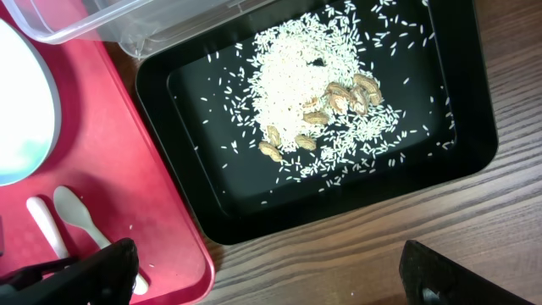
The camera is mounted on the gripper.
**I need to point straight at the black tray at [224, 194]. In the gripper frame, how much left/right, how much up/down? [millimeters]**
The sideways and vertical offset from the gripper's axis to the black tray at [224, 194] is 48 millimeters left and 92 millimeters down.

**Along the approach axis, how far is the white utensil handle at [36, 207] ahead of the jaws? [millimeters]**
Counting only the direction the gripper points, the white utensil handle at [36, 207] is ahead of the jaw tips by 182 millimeters.

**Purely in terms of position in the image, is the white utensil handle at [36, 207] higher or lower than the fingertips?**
The white utensil handle at [36, 207] is higher in the image.

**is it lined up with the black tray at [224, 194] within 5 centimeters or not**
Nope

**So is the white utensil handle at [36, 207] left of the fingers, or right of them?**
The lateral correction needed for the white utensil handle at [36, 207] is to the left.

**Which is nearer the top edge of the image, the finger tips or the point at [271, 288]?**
The finger tips are nearer the top of the image than the point at [271, 288].

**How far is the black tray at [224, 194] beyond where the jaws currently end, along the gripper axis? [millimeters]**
In the pointing direction, the distance still to close between the jaws and the black tray at [224, 194] is 176 millimeters.

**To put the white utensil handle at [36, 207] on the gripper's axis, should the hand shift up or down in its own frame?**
To aim directly at the white utensil handle at [36, 207], the end effector must shift, in its own frame, down.

